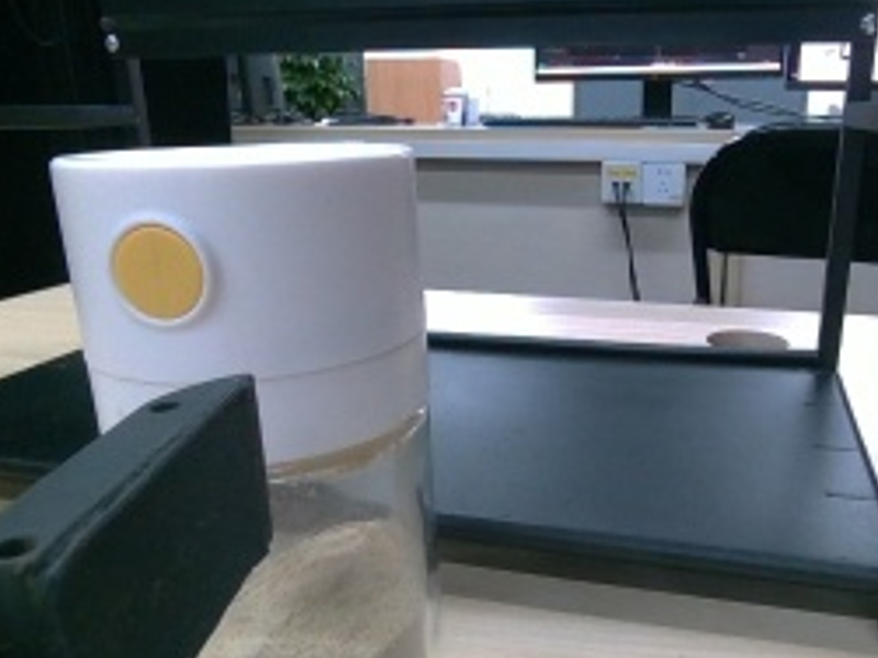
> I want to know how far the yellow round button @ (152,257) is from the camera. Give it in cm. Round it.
13 cm.
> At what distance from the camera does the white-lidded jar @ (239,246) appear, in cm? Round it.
13 cm.
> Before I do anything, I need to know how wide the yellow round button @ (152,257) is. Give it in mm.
16 mm.
